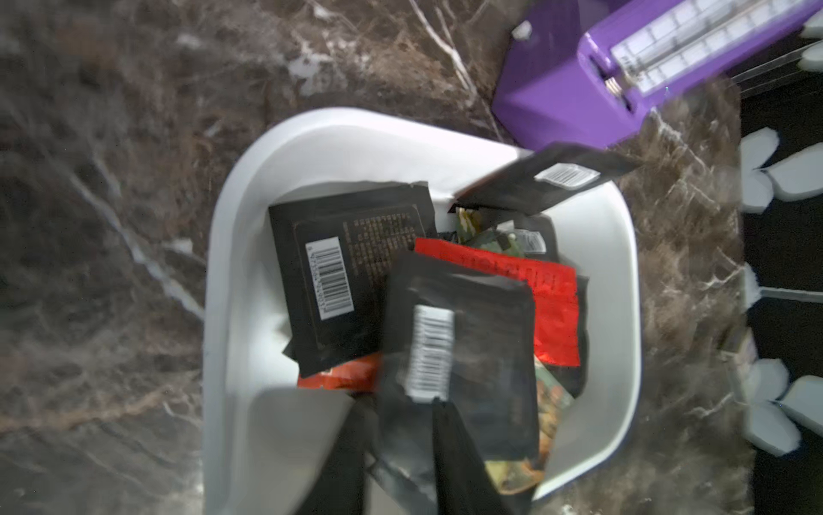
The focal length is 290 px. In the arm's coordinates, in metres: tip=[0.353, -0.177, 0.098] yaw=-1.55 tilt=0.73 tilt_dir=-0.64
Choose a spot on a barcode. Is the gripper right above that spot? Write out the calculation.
Barcode: pixel (327, 265)
Where the gripper would land: (385, 397)
Error right in the picture ≈ -0.013 m
Error up in the picture ≈ 0.047 m
Picture right, in the arm's axes = (cos(yaw), sin(yaw)) = (cos(-1.55), sin(-1.55)) = (0.021, -1.000)
Picture up, in the arm's axes = (-sin(yaw), cos(yaw)) = (1.000, 0.021)
Move = error right × picture right + error up × picture up = -0.013 × (0.021, -1.000) + 0.047 × (1.000, 0.021) = (0.047, 0.014) m
Target = tip + move = (0.353, -0.177) + (0.047, 0.014) = (0.400, -0.163) m
Length of the move = √(0.047² + 0.014²) = 0.049 m
Lined up (within 0.02 m)? 0.049 ≥ 0.02, so no
